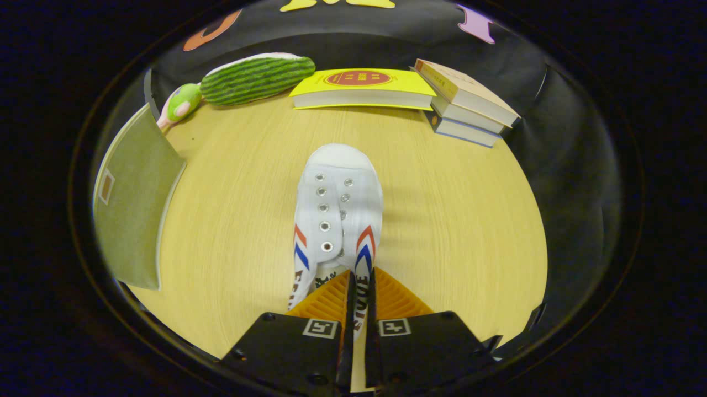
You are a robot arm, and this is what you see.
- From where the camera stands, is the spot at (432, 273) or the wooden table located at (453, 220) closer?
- The spot at (432, 273)
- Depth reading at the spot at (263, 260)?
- Approximately 16.3 centimetres
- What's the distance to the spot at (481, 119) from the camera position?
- Approximately 24.8 centimetres
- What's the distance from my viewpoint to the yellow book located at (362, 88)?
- Approximately 26.5 centimetres
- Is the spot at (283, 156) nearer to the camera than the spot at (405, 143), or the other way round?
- The spot at (283, 156)
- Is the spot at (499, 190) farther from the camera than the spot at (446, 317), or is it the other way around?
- The spot at (499, 190)
